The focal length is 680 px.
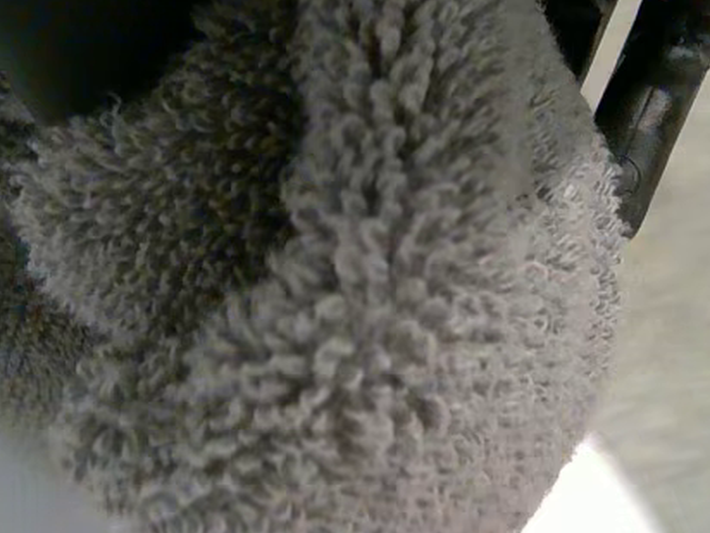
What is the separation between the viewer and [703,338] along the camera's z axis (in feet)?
1.708

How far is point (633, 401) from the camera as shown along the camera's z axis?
549mm

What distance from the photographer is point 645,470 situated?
21.85 inches

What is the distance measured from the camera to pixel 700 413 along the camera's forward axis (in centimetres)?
53.1

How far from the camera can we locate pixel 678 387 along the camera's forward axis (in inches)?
21.03

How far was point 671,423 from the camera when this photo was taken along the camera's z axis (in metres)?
0.541

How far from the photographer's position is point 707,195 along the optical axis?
1.646ft
